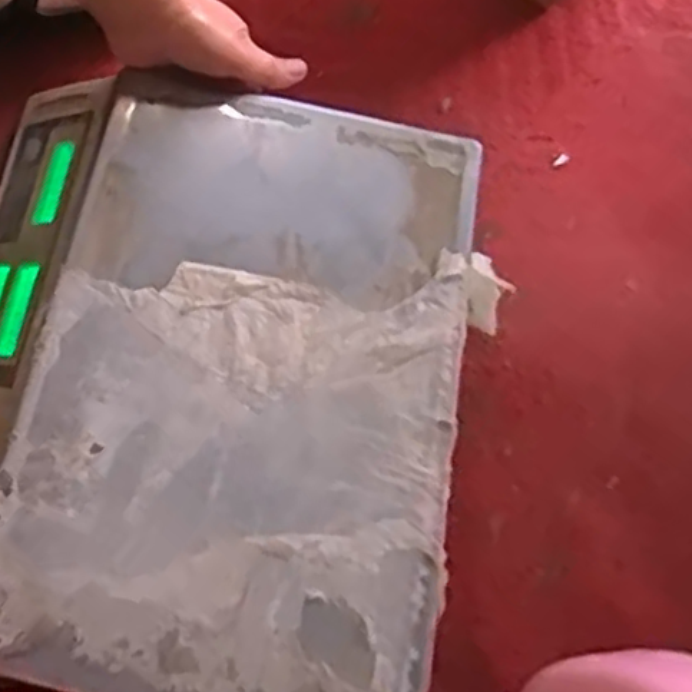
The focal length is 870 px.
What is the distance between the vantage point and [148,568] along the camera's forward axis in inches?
17.96

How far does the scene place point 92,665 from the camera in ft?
1.460

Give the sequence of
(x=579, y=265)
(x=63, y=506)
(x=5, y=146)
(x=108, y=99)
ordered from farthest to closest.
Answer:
(x=579, y=265), (x=5, y=146), (x=108, y=99), (x=63, y=506)

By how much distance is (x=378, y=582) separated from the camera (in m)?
0.483

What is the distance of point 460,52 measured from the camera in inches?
25.78

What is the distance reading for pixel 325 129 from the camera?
52.2cm

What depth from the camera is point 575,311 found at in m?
0.641

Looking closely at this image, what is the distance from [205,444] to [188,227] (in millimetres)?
120

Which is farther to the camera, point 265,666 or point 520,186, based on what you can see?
point 520,186

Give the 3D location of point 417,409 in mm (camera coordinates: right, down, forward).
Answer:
(36, 30, 503)

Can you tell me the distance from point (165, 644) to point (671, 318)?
40.5 centimetres

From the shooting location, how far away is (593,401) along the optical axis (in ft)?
2.084

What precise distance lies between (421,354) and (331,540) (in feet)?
0.360

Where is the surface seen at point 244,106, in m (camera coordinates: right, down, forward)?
(-0.062, -0.147, 0.515)

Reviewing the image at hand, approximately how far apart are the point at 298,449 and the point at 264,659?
0.324ft

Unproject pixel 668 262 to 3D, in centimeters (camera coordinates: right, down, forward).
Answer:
(22.5, -6.5, 65.8)

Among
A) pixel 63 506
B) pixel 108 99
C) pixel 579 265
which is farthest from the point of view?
pixel 579 265

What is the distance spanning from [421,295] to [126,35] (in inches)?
8.85

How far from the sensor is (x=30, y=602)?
44.3 cm

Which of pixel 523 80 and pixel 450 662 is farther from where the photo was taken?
pixel 523 80

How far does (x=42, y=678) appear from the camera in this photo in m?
0.440

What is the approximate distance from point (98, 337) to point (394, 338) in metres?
0.165
